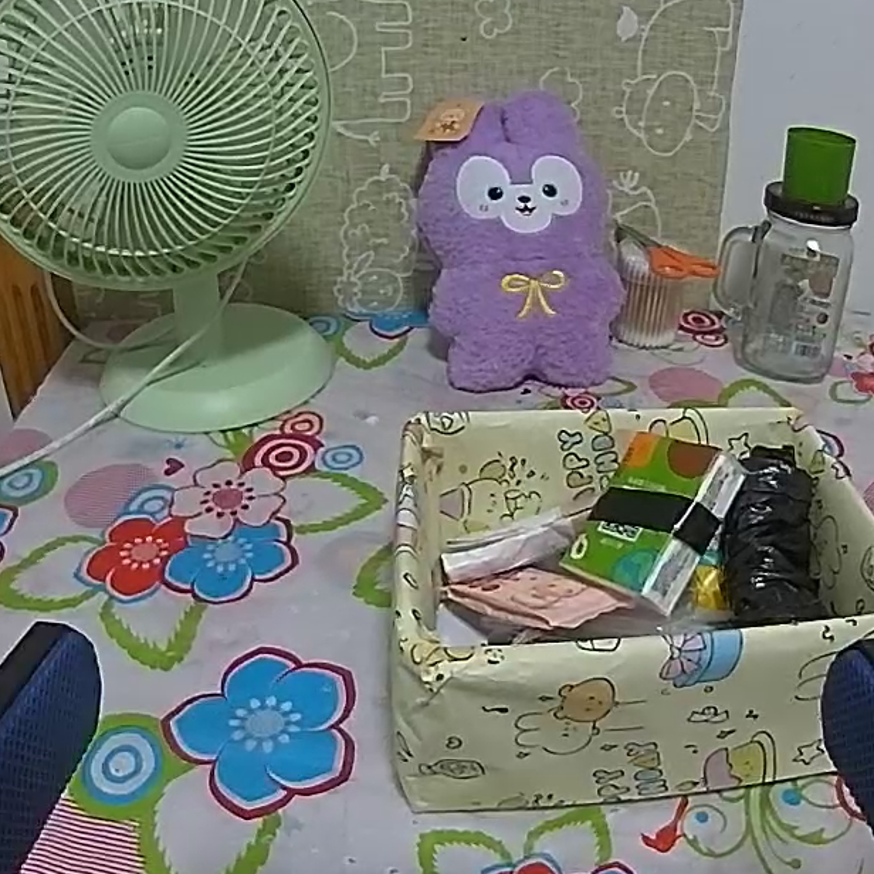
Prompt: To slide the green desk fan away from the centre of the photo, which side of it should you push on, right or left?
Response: Right.

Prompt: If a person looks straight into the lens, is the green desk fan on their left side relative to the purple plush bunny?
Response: No.

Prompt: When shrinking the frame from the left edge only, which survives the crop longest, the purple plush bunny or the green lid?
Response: The green lid.

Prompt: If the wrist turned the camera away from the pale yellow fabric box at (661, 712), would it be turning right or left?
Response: Left.

